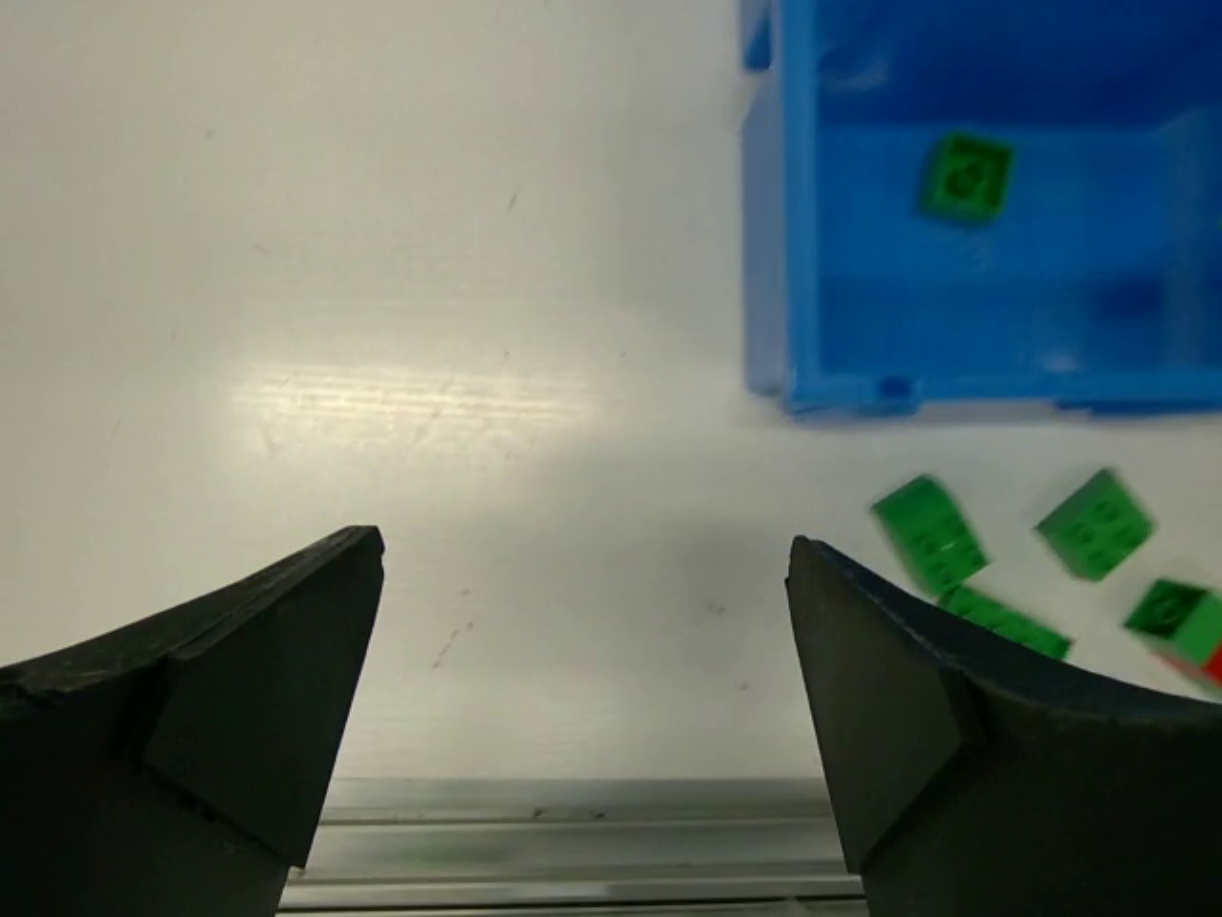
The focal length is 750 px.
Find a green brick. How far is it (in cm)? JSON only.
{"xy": [1100, 524], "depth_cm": 34.7}
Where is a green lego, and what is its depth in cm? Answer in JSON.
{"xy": [923, 520], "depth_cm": 34.3}
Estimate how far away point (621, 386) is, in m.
0.35
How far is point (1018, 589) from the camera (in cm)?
36.2
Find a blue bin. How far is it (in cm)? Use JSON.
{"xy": [1079, 300], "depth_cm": 35.9}
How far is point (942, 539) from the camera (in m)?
0.34
